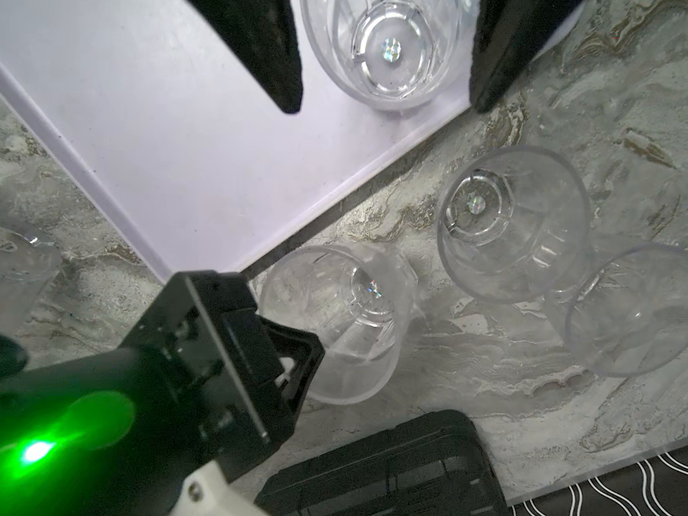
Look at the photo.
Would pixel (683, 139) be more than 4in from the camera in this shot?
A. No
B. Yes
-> B. Yes
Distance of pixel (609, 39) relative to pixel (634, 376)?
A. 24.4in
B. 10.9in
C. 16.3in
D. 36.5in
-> B. 10.9in
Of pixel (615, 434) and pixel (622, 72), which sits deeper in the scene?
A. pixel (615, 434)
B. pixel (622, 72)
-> A. pixel (615, 434)
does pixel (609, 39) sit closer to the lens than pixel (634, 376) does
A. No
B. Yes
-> B. Yes
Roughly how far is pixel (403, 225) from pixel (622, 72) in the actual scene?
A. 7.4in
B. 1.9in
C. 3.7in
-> A. 7.4in
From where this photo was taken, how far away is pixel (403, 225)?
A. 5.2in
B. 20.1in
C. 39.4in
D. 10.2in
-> D. 10.2in
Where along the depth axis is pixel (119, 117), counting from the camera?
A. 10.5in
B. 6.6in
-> A. 10.5in
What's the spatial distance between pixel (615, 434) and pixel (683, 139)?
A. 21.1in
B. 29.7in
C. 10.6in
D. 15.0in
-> C. 10.6in
